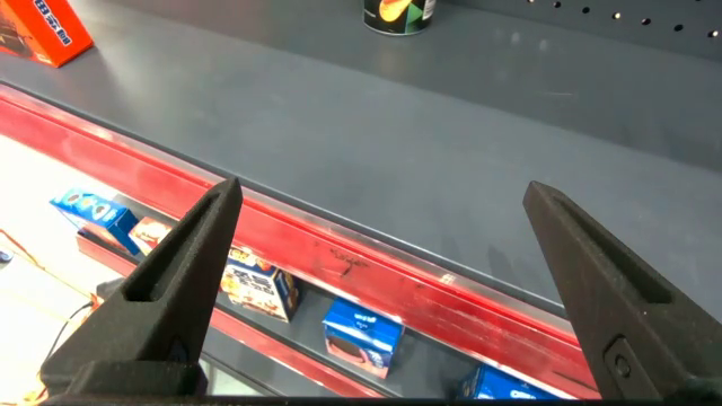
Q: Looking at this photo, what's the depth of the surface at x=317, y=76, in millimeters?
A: I'd estimate 298 mm.
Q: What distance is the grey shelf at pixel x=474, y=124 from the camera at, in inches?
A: Its depth is about 11.1 in.
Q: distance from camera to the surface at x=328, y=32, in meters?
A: The surface at x=328, y=32 sits about 0.339 m away.
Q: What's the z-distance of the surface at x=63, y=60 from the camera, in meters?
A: I'd estimate 0.289 m.
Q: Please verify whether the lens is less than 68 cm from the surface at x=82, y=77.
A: Yes.
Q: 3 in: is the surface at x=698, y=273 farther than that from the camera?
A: Yes.
